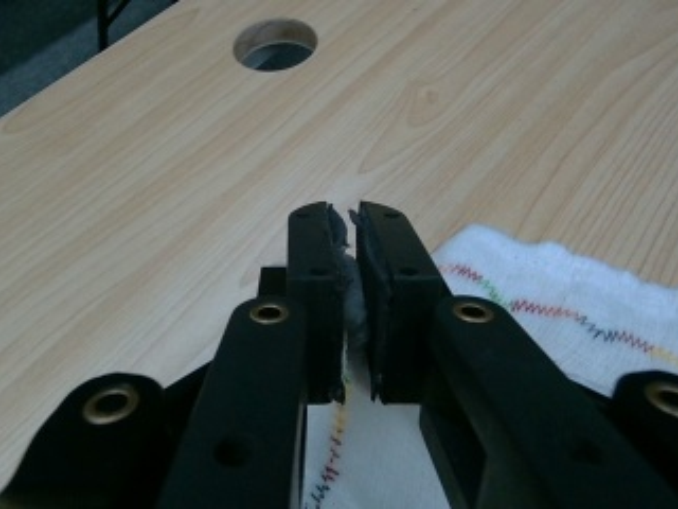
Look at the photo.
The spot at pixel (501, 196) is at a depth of two hundred six millimetres.
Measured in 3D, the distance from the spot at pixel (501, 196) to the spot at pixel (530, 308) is fifty-five millimetres.
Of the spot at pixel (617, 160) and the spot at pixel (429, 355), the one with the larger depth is the spot at pixel (617, 160).
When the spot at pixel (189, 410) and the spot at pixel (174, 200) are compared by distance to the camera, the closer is the spot at pixel (189, 410).
